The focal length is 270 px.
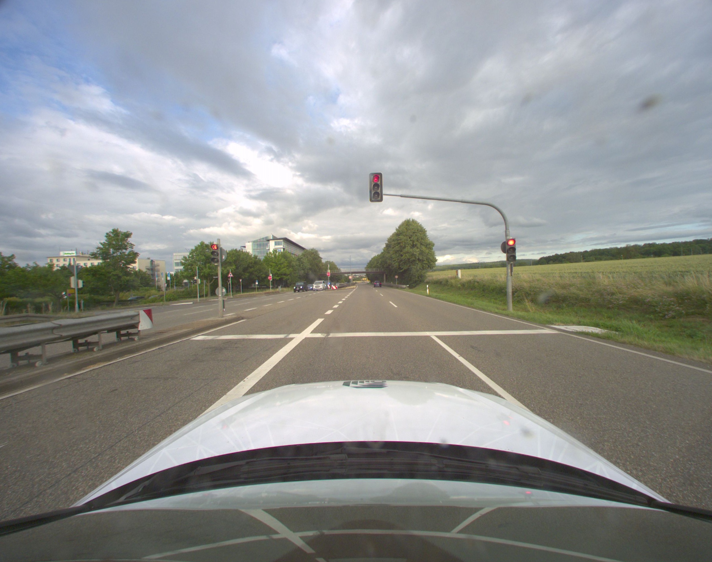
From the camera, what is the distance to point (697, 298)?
27.6 feet

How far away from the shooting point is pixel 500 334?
717 centimetres

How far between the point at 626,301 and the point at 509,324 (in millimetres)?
5691

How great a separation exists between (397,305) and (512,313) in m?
6.82

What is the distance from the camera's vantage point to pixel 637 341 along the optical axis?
5.99 metres

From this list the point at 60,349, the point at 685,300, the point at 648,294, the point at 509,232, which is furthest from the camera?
the point at 509,232

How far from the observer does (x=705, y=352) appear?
16.5 feet

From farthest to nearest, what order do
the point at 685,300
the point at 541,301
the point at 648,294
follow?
the point at 541,301, the point at 648,294, the point at 685,300

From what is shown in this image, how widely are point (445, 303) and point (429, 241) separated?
117 ft

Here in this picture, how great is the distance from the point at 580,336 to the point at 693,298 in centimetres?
525

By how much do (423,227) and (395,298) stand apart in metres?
34.9

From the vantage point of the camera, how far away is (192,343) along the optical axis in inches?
277

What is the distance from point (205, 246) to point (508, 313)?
5657 centimetres

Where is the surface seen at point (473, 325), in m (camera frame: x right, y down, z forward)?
(3.69, 1.49, 8.73)

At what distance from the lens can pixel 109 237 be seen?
143 ft

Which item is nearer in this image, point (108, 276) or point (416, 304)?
point (416, 304)

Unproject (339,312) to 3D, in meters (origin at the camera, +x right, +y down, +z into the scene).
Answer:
(-1.09, 1.61, 13.26)

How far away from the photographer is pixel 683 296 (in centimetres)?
894

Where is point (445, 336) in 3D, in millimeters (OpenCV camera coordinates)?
(2262, 1515, 7165)

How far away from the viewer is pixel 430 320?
991 cm

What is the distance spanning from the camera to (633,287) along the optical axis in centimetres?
1085

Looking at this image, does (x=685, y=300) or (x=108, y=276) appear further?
(x=108, y=276)

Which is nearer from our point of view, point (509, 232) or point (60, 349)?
point (60, 349)
